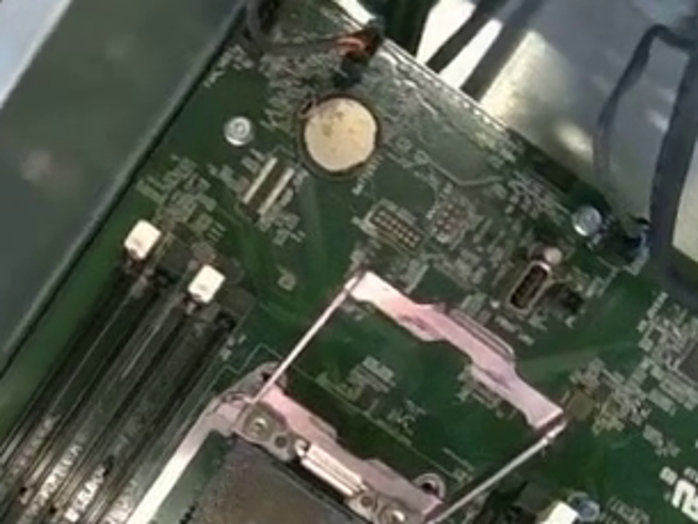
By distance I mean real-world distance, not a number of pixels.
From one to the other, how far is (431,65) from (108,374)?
0.13m

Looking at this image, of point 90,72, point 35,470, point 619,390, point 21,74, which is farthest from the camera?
point 619,390

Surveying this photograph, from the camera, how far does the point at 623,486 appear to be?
10.51 inches

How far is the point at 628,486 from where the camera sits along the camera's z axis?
10.51 inches

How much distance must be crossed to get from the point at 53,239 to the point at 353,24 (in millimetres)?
103

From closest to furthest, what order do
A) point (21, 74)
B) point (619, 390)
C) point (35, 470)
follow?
point (21, 74) → point (35, 470) → point (619, 390)

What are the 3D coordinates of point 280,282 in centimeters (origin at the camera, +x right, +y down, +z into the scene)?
(-2.0, 0.6, 25.8)

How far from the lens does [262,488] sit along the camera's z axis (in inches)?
9.89

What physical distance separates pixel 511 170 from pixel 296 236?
6.4 cm

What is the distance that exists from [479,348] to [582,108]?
0.08 m

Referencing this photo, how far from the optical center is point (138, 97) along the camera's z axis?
215 millimetres

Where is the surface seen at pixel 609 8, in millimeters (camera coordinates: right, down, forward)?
(76, -74, 287)

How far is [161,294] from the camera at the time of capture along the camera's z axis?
9.75 inches

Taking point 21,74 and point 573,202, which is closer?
point 21,74

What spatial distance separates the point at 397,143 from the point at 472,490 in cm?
10.2

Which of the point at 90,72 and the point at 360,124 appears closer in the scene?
the point at 90,72

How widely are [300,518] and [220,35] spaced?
13.6cm

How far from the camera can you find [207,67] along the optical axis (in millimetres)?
258

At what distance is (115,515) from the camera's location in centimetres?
24.9

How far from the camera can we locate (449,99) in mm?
265

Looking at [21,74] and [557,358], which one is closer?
[21,74]

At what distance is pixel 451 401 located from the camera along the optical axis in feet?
0.86

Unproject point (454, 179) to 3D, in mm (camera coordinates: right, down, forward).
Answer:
(29, -23, 265)
